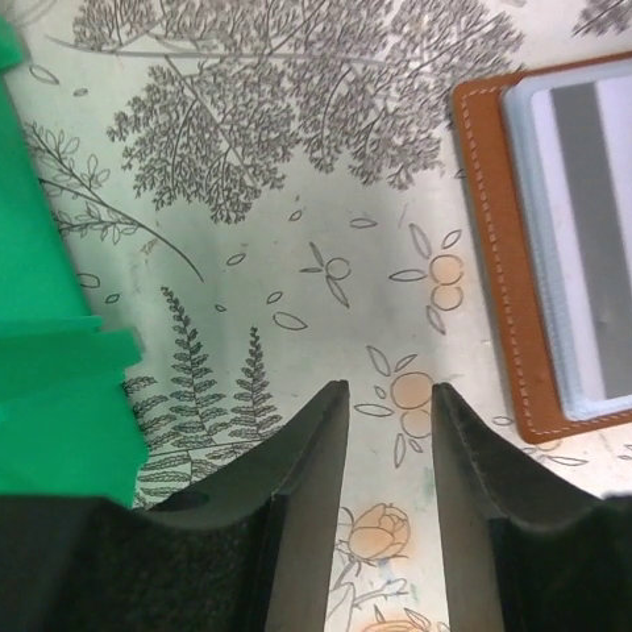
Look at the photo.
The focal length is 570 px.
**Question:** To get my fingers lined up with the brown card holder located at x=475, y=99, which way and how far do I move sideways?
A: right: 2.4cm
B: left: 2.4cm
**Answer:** A

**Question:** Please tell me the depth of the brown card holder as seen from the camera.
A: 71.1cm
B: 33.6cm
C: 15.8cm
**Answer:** C

